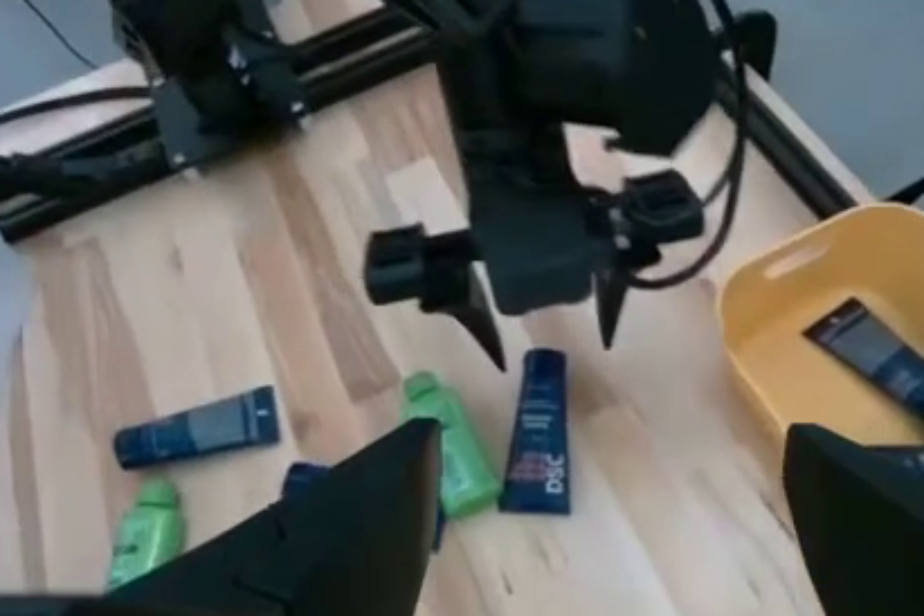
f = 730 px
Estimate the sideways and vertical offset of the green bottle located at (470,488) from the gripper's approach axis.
left 5.6 cm and down 19.0 cm
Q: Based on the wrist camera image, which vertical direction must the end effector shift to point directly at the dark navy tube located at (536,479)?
down
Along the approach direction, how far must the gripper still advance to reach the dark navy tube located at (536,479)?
29.5 cm
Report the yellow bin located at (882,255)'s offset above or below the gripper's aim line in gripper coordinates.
down 6.4 cm
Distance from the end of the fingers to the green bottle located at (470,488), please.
34.5 cm
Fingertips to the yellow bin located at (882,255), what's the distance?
41.2 cm
